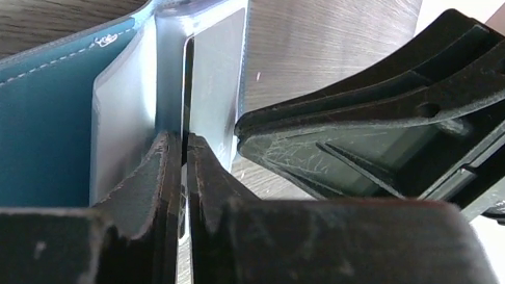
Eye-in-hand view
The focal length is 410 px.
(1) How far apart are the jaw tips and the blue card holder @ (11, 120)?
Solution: Looks like 6.1 centimetres.
